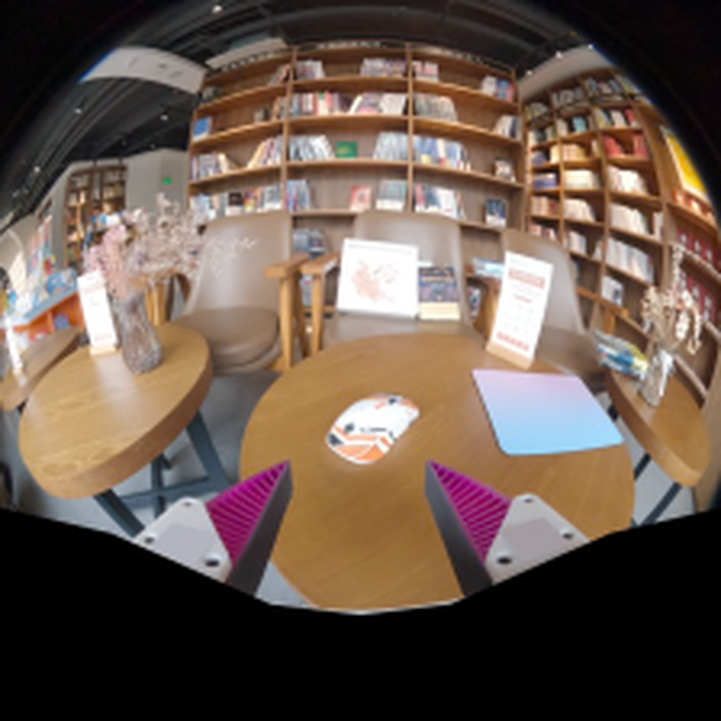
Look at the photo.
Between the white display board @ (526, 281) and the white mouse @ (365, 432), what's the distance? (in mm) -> around 414 mm
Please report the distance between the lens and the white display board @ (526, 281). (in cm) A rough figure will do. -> around 45 cm
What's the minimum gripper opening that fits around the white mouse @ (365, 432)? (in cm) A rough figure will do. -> around 6 cm
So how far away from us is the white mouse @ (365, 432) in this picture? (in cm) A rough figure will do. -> around 30 cm
